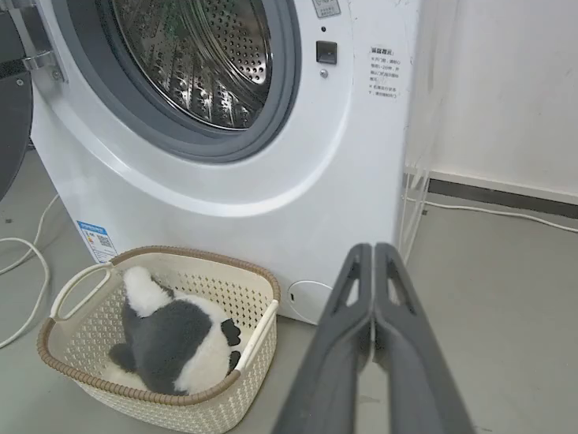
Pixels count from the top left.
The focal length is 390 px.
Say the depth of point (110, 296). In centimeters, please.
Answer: About 67.0 centimeters.
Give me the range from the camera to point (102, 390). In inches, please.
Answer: About 19.6 inches.
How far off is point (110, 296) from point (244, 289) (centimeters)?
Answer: About 21.1 centimeters.
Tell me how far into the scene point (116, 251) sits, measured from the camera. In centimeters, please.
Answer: About 79.4 centimeters.
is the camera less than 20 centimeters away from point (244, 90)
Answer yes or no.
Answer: No.
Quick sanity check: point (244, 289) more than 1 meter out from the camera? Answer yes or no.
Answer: No.
